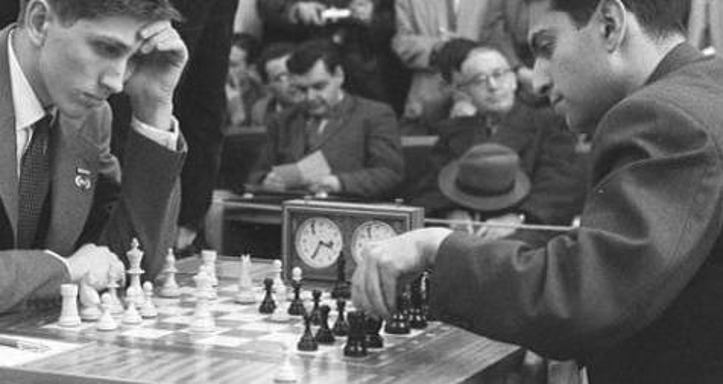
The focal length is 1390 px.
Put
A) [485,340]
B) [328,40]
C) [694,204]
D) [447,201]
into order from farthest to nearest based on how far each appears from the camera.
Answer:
[328,40] → [447,201] → [485,340] → [694,204]

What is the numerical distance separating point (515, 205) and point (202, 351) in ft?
11.5

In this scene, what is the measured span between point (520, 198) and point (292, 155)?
123cm

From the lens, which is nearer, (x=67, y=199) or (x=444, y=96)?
(x=67, y=199)

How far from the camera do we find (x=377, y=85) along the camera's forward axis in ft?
23.1

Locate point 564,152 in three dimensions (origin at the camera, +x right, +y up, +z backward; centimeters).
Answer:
(86, 17, -597)

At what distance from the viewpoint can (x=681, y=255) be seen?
82.6 inches

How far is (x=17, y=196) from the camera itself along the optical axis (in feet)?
9.16

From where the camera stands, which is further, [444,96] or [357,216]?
[444,96]

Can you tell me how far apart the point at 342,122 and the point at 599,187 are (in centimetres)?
431

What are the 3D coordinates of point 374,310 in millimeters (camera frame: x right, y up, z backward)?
(22, -201, -2369)

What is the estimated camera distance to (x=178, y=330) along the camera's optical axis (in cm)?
260

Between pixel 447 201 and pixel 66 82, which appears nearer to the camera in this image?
pixel 66 82

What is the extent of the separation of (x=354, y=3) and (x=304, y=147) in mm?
1139

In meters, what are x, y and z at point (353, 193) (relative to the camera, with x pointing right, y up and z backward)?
(-0.04, -0.01, -6.12)

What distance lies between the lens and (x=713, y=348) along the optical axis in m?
2.21

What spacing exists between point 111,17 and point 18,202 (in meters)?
0.43

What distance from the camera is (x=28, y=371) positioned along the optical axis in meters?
2.18

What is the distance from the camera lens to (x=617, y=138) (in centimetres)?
220

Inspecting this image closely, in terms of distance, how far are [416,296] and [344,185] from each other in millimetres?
3441

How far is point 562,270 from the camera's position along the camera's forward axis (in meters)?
2.13

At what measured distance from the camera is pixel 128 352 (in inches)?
92.5

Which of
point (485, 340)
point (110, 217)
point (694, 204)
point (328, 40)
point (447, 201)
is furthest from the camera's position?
point (328, 40)
